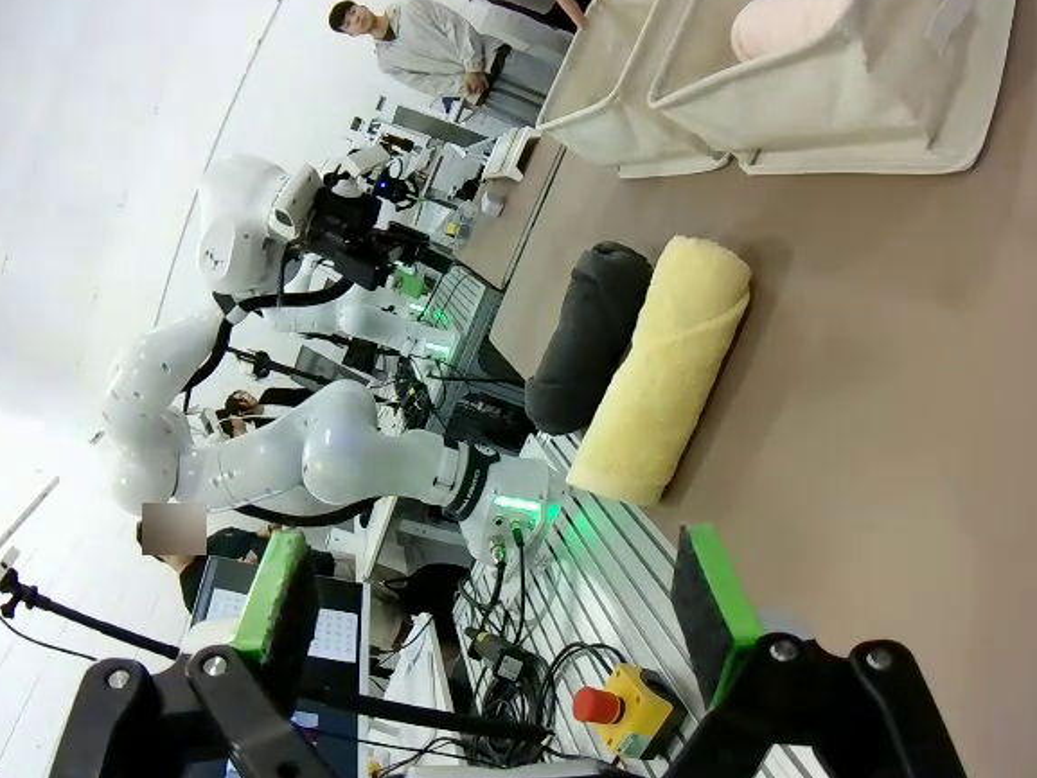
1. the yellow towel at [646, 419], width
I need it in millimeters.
69mm, roughly.
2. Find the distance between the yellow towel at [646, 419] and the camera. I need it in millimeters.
Approximately 492mm.
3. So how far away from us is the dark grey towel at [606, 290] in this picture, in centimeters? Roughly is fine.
I'd say 64cm.
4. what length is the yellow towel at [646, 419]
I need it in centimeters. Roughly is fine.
Best guess, 21cm.
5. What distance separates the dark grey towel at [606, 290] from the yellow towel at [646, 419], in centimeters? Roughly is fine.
Approximately 19cm.
